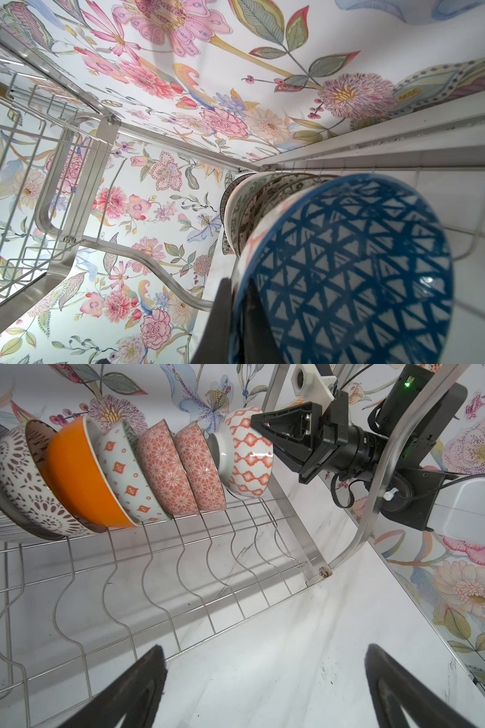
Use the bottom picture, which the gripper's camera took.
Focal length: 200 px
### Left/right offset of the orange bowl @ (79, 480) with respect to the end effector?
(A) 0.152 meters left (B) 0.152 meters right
A

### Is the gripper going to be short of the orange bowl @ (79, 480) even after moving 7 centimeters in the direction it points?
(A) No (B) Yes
B

